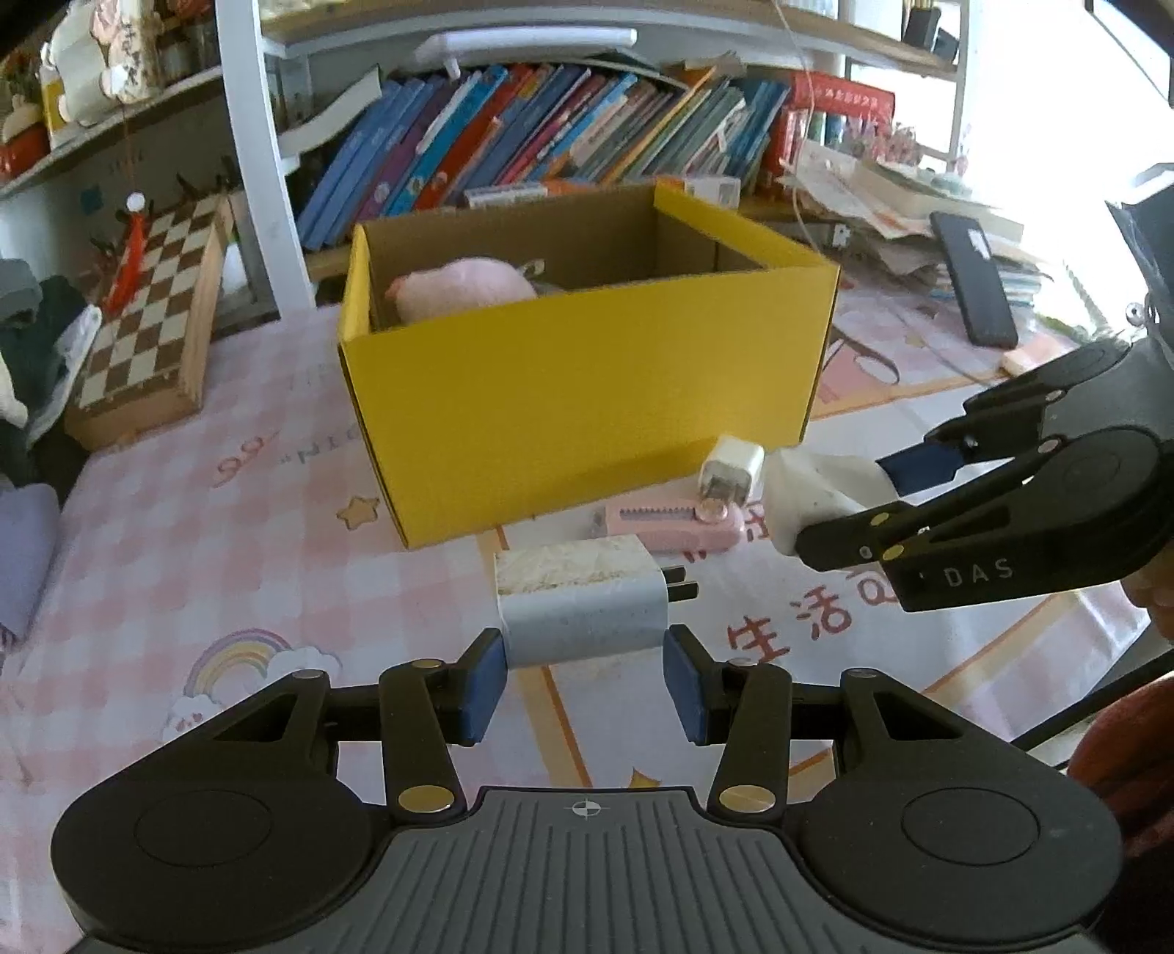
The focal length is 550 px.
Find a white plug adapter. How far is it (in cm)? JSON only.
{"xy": [584, 599], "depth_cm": 14.7}
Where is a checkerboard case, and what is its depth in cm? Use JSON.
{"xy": [151, 327], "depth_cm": 35.2}
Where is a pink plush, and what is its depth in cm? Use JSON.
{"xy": [463, 290], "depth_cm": 26.6}
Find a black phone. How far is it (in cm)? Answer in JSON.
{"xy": [976, 276], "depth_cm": 44.3}
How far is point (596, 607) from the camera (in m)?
0.147
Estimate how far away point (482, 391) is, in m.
0.220
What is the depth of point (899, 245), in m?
0.503
